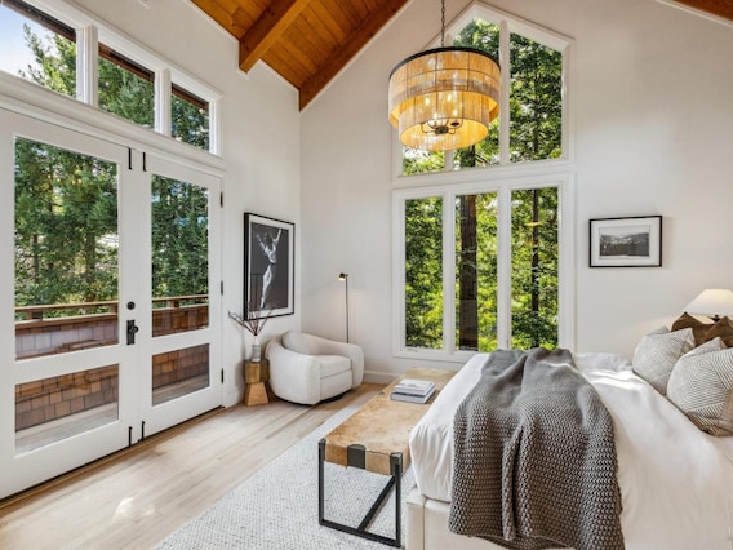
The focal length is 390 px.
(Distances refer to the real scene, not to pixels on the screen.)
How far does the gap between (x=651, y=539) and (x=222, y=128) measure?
13.7ft

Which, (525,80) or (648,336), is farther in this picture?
(525,80)

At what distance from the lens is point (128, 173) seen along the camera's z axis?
291 centimetres

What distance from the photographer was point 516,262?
417 centimetres

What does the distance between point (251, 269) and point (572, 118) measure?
143 inches

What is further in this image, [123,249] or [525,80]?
[525,80]

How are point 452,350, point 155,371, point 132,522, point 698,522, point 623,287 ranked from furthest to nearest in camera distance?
point 452,350
point 623,287
point 155,371
point 132,522
point 698,522

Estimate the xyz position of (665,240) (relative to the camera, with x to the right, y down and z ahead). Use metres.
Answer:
(2.74, -0.31, 3.61)

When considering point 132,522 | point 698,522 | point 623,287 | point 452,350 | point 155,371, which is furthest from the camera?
point 452,350

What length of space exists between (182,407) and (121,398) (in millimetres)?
606

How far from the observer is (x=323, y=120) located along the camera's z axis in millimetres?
4976

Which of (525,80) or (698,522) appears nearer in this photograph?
(698,522)

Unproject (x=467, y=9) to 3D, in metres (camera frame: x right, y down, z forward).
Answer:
(1.11, -2.92, 4.29)

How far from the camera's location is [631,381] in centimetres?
216

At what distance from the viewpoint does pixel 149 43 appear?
3.08 m

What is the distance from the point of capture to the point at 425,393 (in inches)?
104

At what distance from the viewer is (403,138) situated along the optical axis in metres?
2.53

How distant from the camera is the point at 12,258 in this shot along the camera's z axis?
2261 mm

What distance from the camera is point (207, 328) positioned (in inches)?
143

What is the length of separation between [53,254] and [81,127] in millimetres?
887

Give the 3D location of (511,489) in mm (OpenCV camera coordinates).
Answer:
(558, 827, 1506)

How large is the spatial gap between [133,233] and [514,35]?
14.0 ft

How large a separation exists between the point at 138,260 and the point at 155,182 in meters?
0.66
